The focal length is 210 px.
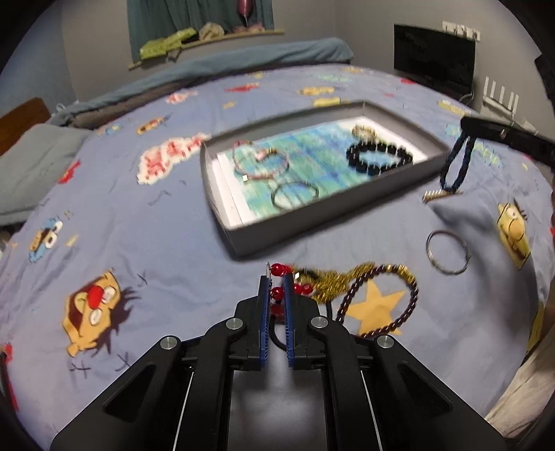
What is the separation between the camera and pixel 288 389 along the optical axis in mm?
103

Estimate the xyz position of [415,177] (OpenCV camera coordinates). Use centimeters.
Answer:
(15.1, -5.8, 19.6)

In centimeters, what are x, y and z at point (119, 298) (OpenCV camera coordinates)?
(-14.8, 6.5, 15.3)

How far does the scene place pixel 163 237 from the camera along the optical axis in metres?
0.201

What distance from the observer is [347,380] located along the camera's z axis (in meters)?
0.049

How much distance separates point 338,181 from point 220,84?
0.847m

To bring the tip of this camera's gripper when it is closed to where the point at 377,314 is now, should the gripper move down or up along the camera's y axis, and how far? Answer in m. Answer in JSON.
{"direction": "down", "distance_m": 0.024}

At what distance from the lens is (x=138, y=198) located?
252 millimetres

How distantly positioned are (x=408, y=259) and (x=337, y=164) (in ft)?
0.474

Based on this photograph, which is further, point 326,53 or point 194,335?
point 326,53

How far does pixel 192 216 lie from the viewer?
21.4cm

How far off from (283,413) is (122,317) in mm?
148

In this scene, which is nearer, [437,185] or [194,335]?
[194,335]

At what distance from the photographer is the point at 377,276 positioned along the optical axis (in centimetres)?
14.5

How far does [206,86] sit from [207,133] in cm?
63.9

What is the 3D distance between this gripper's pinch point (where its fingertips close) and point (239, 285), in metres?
0.041

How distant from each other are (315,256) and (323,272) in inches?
0.65

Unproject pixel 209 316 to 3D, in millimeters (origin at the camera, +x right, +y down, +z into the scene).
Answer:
(-49, 63, 141)

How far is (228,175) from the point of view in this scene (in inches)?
10.09

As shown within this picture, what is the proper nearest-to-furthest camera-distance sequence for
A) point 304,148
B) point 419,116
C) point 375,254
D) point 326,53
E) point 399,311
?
1. point 399,311
2. point 375,254
3. point 304,148
4. point 419,116
5. point 326,53

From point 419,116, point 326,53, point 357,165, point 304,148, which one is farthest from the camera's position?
point 326,53

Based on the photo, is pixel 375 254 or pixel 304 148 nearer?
pixel 375 254

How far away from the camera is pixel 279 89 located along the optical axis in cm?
55.0

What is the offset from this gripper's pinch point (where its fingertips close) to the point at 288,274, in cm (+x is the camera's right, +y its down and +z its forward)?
(0.6, -1.0, -1.5)

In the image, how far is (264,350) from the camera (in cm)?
6.8

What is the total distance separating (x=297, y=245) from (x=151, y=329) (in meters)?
0.138

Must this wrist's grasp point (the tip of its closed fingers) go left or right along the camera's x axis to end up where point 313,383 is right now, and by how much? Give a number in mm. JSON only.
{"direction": "right", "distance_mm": 22}
